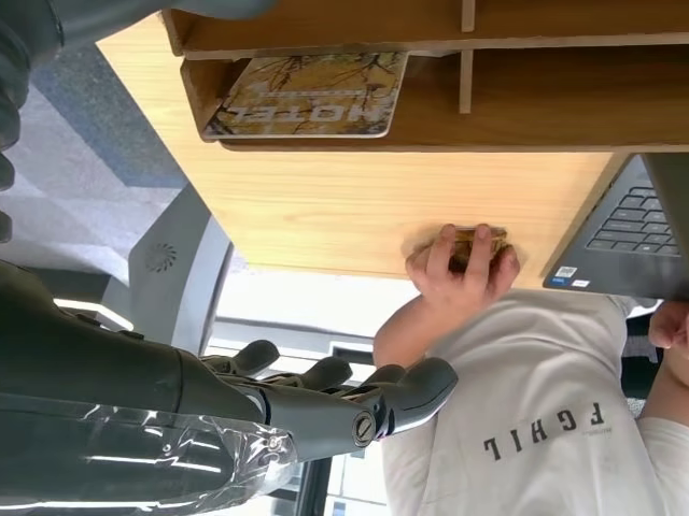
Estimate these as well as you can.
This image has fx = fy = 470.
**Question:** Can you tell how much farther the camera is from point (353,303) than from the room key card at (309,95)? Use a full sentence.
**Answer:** Along the depth axis, point (353,303) lies beyond the room key card at (309,95) by 292.6cm.

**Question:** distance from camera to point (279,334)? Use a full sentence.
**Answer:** The camera is separated from point (279,334) by 377.4cm.

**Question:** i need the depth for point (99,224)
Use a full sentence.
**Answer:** The estimated depth of point (99,224) from the camera is 252.3cm.

